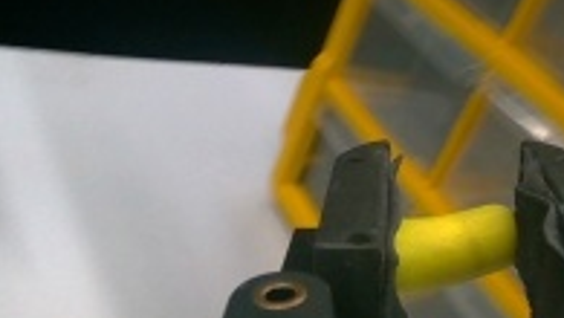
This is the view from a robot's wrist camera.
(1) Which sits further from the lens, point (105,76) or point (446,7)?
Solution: Point (105,76)
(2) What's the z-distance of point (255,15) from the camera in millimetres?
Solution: Roughly 1427 millimeters
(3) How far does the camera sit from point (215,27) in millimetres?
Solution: Roughly 1406 millimeters
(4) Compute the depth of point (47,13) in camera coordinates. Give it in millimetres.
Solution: Roughly 1257 millimeters
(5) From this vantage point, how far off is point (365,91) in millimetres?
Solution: Roughly 412 millimeters
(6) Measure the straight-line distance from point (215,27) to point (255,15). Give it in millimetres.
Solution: Roughly 93 millimeters
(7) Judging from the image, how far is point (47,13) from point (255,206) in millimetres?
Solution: Roughly 916 millimeters
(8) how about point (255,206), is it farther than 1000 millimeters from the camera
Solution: No
